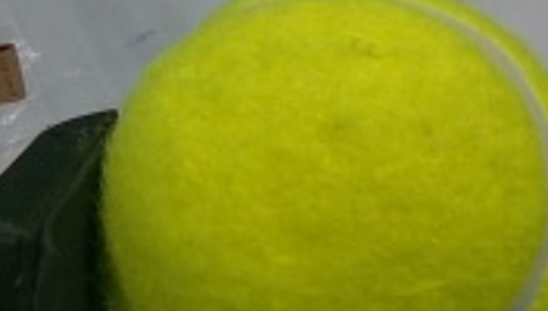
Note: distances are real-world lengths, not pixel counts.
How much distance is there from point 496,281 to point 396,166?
1.6 centimetres

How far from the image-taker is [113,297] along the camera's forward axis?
0.274 feet

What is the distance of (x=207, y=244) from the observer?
73 millimetres

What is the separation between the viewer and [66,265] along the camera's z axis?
0.075m

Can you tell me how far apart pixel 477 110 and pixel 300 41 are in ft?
0.071

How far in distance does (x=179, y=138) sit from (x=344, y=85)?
0.77 inches

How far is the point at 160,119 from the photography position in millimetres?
80

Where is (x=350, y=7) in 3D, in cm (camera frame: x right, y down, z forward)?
(0.9, -1.8, 8.0)

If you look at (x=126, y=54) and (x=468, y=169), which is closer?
(x=468, y=169)

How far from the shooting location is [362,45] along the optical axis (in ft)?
0.251

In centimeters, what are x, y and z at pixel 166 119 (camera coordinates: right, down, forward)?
(-1.2, -0.4, 7.9)

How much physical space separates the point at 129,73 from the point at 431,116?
0.809 feet

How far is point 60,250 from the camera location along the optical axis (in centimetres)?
7.3

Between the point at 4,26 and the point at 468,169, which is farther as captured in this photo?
the point at 4,26

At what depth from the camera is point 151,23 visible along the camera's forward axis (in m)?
0.321

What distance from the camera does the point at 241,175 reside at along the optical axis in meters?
0.073

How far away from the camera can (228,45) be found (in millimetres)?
82

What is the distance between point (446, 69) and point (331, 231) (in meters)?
0.023

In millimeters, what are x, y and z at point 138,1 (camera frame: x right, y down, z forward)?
(-66, -76, 328)
